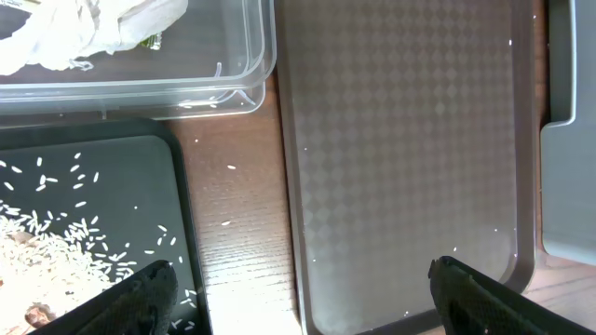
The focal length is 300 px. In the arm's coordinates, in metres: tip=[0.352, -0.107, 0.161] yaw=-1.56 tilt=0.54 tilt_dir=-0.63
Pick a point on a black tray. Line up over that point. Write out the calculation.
Black tray: at (140, 159)
Where the gripper would land: (231, 201)
Offset right in the image ≈ -0.068 m
Offset up in the image ≈ 0.035 m
Image right, in the arm's axes = (cos(yaw), sin(yaw)) = (cos(-1.56), sin(-1.56)) = (0.011, -1.000)
Image up, in the arm's axes = (-sin(yaw), cos(yaw)) = (1.000, 0.011)
Move = offset right × image right + offset up × image up = -0.068 × (0.011, -1.000) + 0.035 × (1.000, 0.011) = (0.034, 0.068) m
New position = tip + move = (0.352, -0.107) + (0.034, 0.068) = (0.386, -0.039) m
Length of the move = √(0.034² + 0.068²) = 0.076 m
Lined up to begin with (within 0.02 m)? 0.076 ≥ 0.02, so no
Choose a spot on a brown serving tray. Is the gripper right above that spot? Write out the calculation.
Brown serving tray: at (400, 140)
Where the gripper would land: (231, 201)
Offset right in the image ≈ 0.167 m
Offset up in the image ≈ 0.057 m
Image right, in the arm's axes = (cos(yaw), sin(yaw)) = (cos(-1.56), sin(-1.56)) = (0.011, -1.000)
Image up, in the arm's axes = (-sin(yaw), cos(yaw)) = (1.000, 0.011)
Move = offset right × image right + offset up × image up = 0.167 × (0.011, -1.000) + 0.057 × (1.000, 0.011) = (0.059, -0.166) m
New position = tip + move = (0.352, -0.107) + (0.059, -0.166) = (0.411, -0.273) m
Length of the move = √(0.059² + (-0.166)²) = 0.176 m
Lined up (within 0.02 m)? 0.176 ≥ 0.02, so no
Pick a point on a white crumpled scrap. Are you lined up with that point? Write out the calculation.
White crumpled scrap: at (75, 27)
Where the gripper would land: (231, 201)
Offset right in the image ≈ -0.096 m
Offset up in the image ≈ 0.112 m
Image right, in the arm's axes = (cos(yaw), sin(yaw)) = (cos(-1.56), sin(-1.56)) = (0.011, -1.000)
Image up, in the arm's axes = (-sin(yaw), cos(yaw)) = (1.000, 0.011)
Move = offset right × image right + offset up × image up = -0.096 × (0.011, -1.000) + 0.112 × (1.000, 0.011) = (0.111, 0.097) m
New position = tip + move = (0.352, -0.107) + (0.111, 0.097) = (0.463, -0.010) m
Length of the move = √(0.111² + 0.097²) = 0.147 m
Lined up (within 0.02 m)? 0.147 ≥ 0.02, so no
